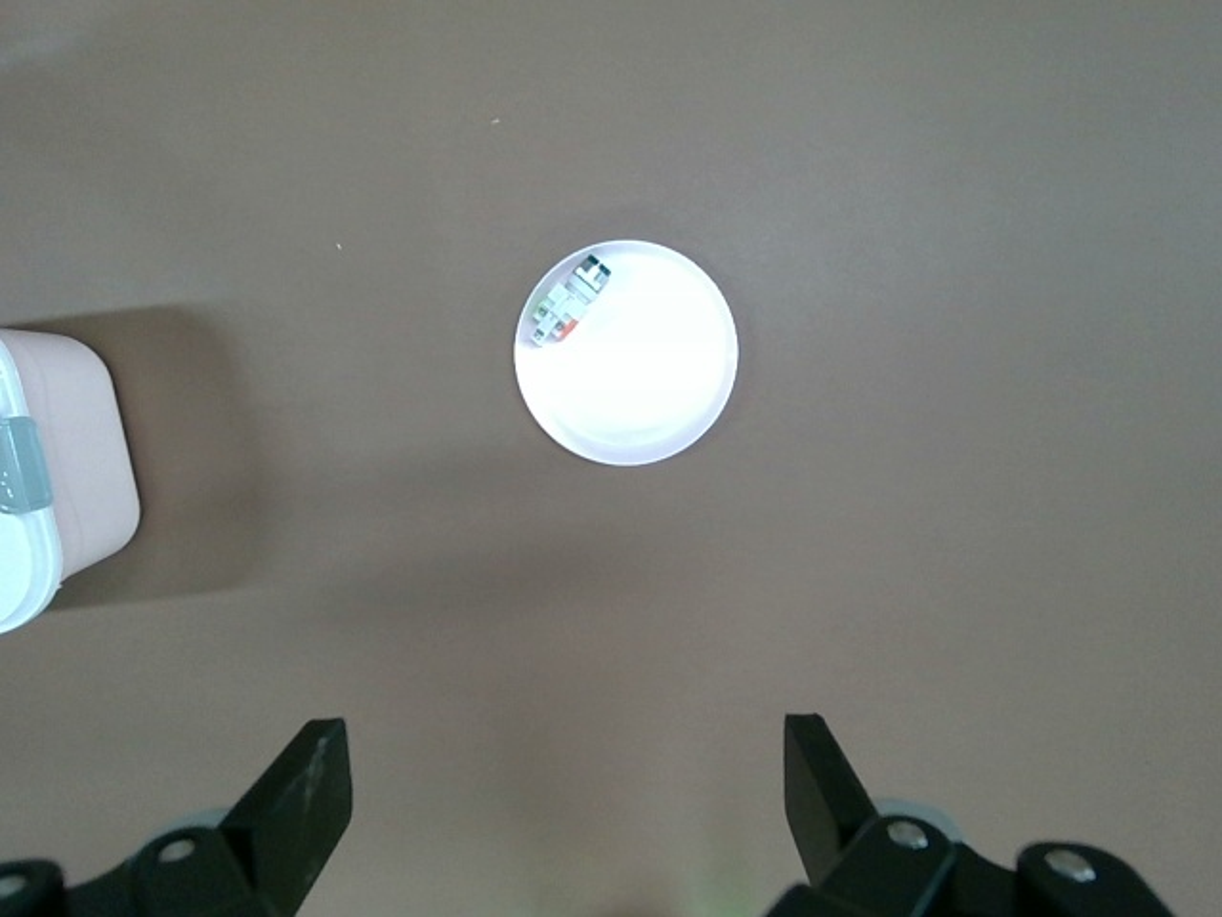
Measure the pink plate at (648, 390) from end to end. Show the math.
Physical size ≈ 18.4 cm
Edges: (626, 241), (626, 465)
Size in the image = 465 − 241 = 224 px
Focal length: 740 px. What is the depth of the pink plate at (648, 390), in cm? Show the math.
Distance from the camera = focal length × physical size / size in the image = 740 × 18.4 / 224 = 60.8 cm
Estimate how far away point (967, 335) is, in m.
0.61
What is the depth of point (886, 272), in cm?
60.8
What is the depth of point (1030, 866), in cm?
9.6
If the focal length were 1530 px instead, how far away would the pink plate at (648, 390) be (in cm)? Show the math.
Distance from the camera = focal length × physical size / size in the image = 1530 × 18.4 / 224 = 125.7 cm
